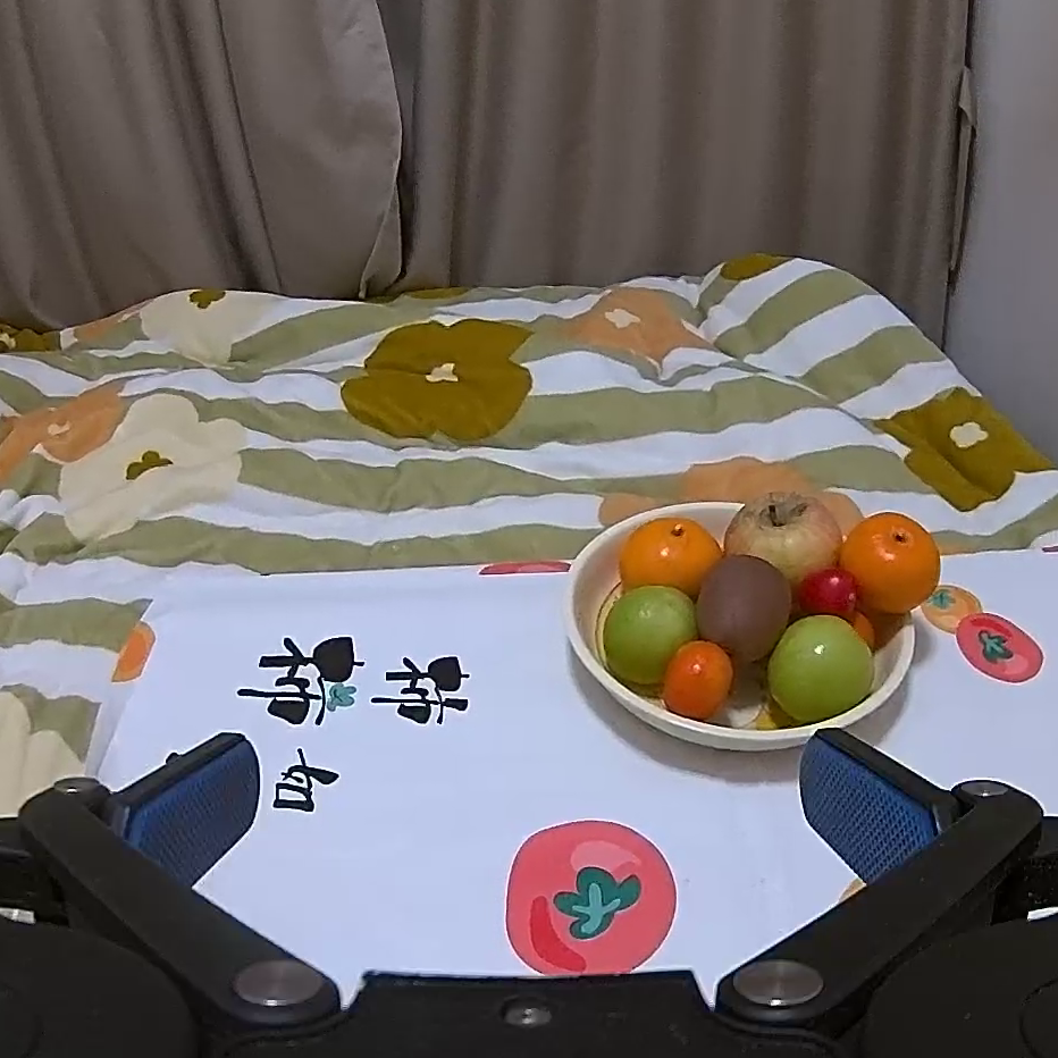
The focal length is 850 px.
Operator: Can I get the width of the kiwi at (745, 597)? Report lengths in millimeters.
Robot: 49 mm
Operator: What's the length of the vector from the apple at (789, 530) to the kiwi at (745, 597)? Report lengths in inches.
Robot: 2.6 in
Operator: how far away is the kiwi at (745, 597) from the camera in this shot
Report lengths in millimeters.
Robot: 417 mm
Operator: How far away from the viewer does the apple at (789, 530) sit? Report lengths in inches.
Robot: 18.1 in
